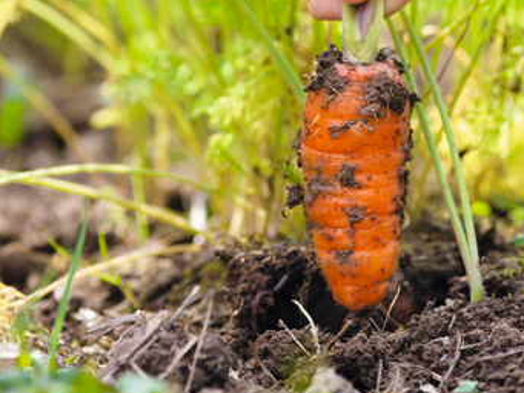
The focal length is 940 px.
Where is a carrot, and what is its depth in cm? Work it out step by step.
Location: (355, 172)
Edges: (355, 62), (355, 307)
Size in pixels = 307 − 62 = 245 px
Physical size ≈ 10.3 cm
Depth = focal length × physical size / size in pixels = 940 × 10.3 / 245 = 39.5 cm
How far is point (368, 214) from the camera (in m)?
0.393
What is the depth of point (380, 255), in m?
0.395
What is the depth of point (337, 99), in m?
0.380
